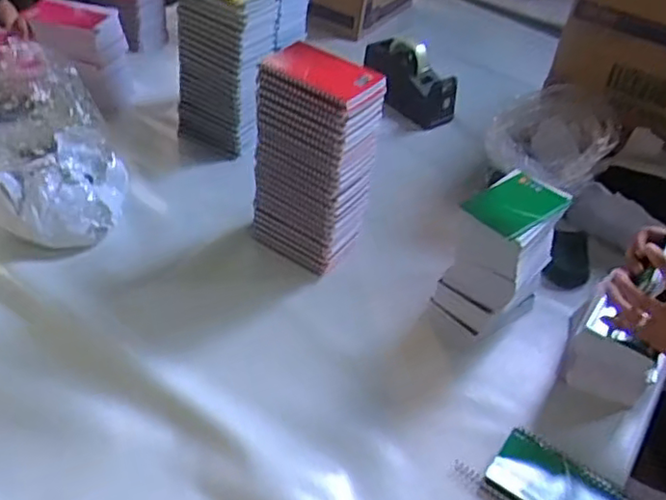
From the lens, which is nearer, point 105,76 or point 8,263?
point 8,263

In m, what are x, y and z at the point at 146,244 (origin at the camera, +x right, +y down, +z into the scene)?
(-0.263, -0.007, 0.885)

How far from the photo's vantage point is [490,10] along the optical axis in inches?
66.10

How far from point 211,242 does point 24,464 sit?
37.7 cm

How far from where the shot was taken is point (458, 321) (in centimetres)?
82.1

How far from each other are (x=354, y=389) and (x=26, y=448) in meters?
0.372

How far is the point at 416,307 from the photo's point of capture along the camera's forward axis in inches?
33.91

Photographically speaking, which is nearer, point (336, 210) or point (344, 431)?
point (344, 431)

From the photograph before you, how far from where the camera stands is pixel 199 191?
979 millimetres

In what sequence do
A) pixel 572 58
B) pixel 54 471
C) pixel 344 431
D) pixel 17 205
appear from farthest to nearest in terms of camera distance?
pixel 572 58 → pixel 17 205 → pixel 344 431 → pixel 54 471

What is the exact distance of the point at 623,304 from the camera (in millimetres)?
722

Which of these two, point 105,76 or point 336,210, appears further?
point 105,76

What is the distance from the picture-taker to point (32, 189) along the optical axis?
0.811m

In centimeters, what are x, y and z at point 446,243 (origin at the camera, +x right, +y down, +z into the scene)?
(14.3, -0.8, 81.6)

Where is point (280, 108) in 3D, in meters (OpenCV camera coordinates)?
(-0.064, -0.171, 0.771)

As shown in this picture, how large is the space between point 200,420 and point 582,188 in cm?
64.7

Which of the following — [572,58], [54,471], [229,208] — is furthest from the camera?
[572,58]

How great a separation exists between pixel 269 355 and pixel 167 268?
19.3 centimetres

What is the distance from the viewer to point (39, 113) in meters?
0.888

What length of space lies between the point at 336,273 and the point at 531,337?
0.265 m

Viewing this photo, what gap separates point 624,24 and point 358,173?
1.615 ft

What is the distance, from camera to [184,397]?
0.721m

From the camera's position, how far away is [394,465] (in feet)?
2.266
